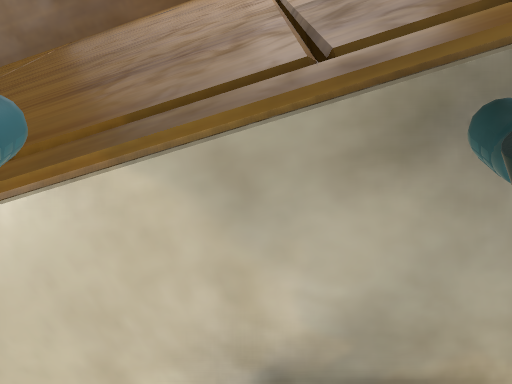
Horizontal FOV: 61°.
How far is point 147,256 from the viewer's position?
16.0cm

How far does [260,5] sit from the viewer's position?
37.3cm

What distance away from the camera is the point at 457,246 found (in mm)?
161

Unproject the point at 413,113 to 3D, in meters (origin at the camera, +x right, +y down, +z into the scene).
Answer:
(0.049, -0.025, 0.136)

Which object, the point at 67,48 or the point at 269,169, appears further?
the point at 67,48

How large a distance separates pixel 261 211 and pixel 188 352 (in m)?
0.075

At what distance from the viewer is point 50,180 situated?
0.148 m

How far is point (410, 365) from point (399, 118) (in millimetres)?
115

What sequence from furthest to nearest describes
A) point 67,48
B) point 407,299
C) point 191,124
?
point 67,48 → point 407,299 → point 191,124

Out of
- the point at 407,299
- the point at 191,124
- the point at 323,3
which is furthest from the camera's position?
the point at 323,3

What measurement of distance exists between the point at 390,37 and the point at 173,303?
13.1cm

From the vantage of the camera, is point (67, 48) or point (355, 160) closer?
point (355, 160)

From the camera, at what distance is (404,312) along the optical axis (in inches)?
6.93

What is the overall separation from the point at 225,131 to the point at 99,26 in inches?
37.67

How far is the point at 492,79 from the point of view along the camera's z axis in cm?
13.2

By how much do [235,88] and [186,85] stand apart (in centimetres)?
2.9

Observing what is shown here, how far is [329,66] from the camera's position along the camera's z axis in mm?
148

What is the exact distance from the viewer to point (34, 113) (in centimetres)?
24.8

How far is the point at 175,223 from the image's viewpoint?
0.503 ft

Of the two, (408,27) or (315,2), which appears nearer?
(408,27)

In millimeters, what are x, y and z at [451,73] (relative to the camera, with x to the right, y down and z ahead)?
(59, -36, 130)

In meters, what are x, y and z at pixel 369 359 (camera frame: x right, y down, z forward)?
(0.049, 0.073, 0.189)

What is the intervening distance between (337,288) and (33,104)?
22.7 cm
